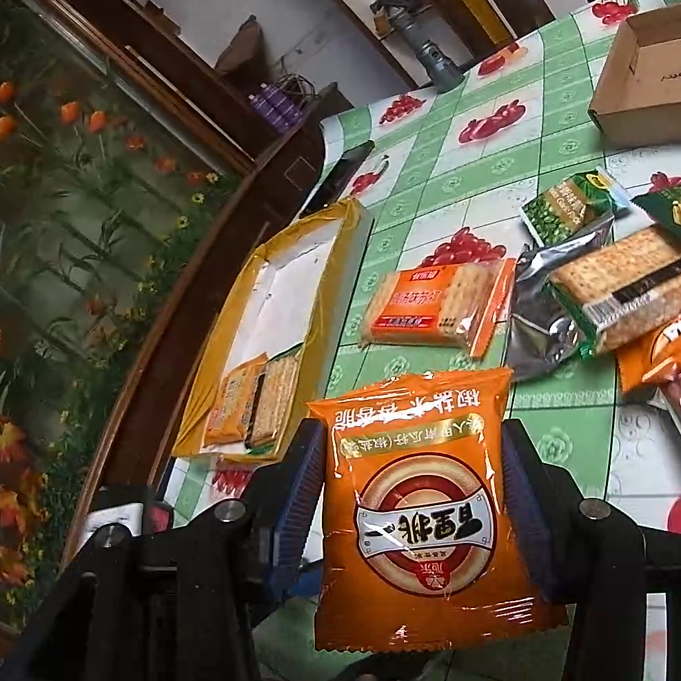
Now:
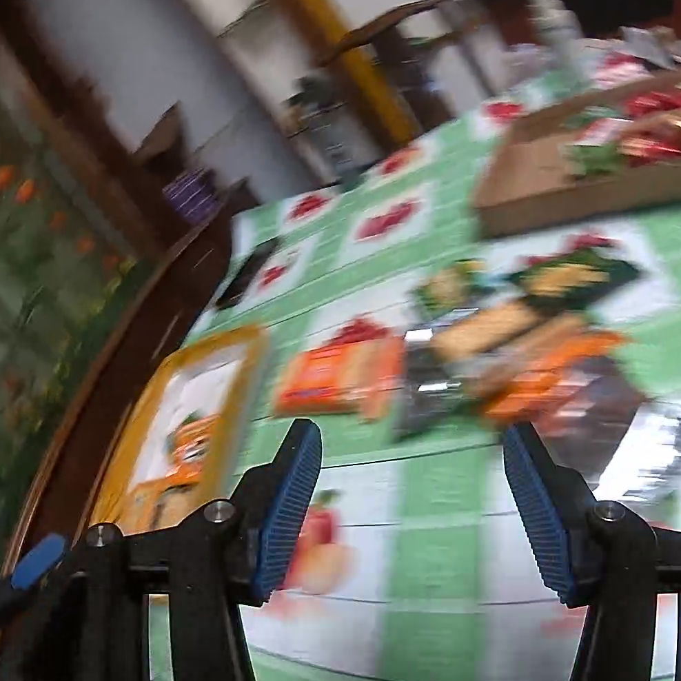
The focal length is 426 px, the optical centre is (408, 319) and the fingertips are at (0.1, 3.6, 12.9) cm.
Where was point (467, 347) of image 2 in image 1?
[592, 284]
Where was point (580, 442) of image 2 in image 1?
out of view
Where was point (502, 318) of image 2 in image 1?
[632, 250]
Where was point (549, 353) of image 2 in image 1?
out of view
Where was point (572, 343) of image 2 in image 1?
out of view
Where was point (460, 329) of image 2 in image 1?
[582, 261]
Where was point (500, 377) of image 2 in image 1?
[631, 327]
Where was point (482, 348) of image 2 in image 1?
[609, 287]
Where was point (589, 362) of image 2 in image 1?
out of view
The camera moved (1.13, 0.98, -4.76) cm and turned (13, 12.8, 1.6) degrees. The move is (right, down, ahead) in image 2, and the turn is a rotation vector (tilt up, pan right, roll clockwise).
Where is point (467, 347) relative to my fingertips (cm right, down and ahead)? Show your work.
Same point in image 1: (592, 284)
Lens distortion: too large to triangulate
Depth ≈ 24.2 cm
Right of the camera = (x − centre x) × depth / focal length = (467 − 408) × 24.2 / 426 = 3.4 cm
Down from the camera = (y − centre y) × depth / focal length = (347 − 319) × 24.2 / 426 = 1.6 cm
From the fingertips = (right, down, depth) − fingertips = (3.4, 1.6, 24.2) − (0.1, 3.6, 12.9) = (3.3, -2.0, 11.3) cm
Between the fingers? no
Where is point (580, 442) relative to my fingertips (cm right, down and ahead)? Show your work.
Same point in image 1: out of view, so can't triangulate
Depth ≈ 18.5 cm
Right of the camera ≈ 8.2 cm
Down from the camera ≈ 5.9 cm
From the fingertips = (right, down, depth) − fingertips = (8.2, 5.9, 18.5) − (0.1, 3.6, 12.9) = (8.1, 2.3, 5.6) cm
Between the fingers? no
